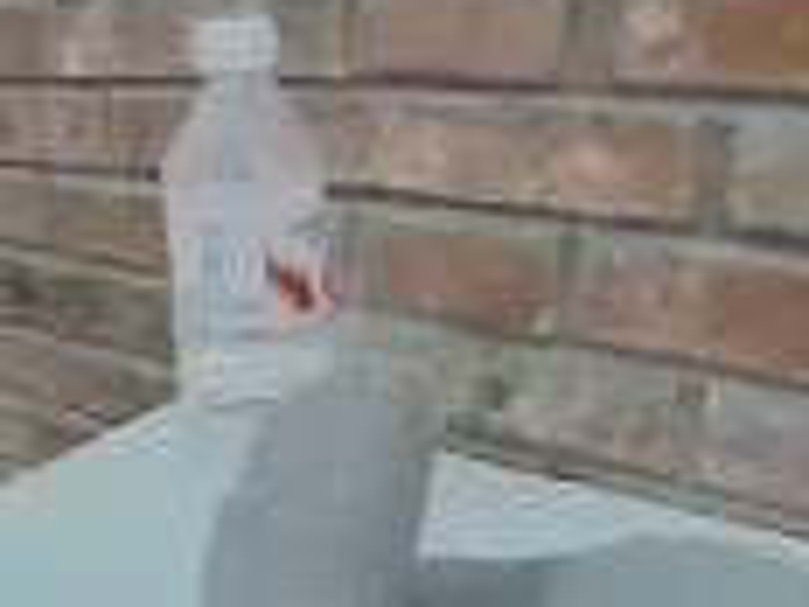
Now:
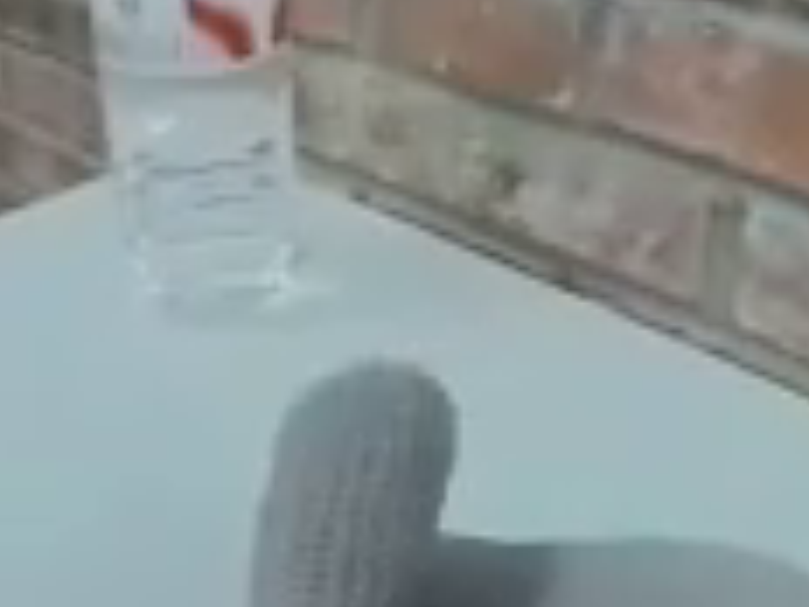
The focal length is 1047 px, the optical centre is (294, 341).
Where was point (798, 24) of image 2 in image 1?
[732, 245]
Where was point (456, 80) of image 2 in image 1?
[447, 317]
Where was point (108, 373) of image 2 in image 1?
[201, 589]
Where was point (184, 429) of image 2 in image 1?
out of view
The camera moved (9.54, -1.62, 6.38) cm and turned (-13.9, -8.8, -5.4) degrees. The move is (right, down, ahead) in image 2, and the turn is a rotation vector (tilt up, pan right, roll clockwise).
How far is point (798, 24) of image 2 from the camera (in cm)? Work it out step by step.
Match in image 1: (732, 245)
Lens distortion: too large to triangulate
Depth by eye ≈ 31.2 cm
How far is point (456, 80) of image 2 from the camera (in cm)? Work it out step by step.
Match in image 1: (447, 317)
Lens distortion: small
With the camera's turn undone = (447, 317) rotated by (13.9, 8.8, 5.4) degrees = (640, 74)
Disparity in x = 640 - 456 = 184 px
Pixels from centre = 640 - 294 = 346 px
Depth = (focal length * move right - pixels from centre * move ahead) / disparity = (1047 * 9.54 - 346 * 6.38) / 184 = (9988.38 - 2207.48) / 184 = 7780.9 / 184 = 42.3 cm
